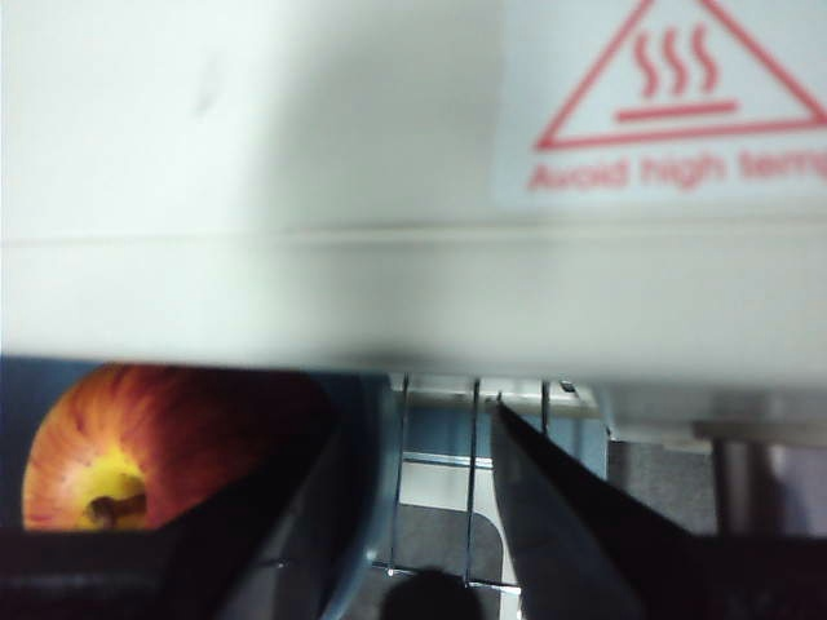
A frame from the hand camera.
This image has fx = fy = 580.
To get my fingers lined up with the apple, which way and how far do I move sideways? Round it. Reply in plain English. Best guess: 0.06 m left.
I want to know how far the apple is from the camera. Round it. Reply in plain English. I'd estimate 0.13 m.
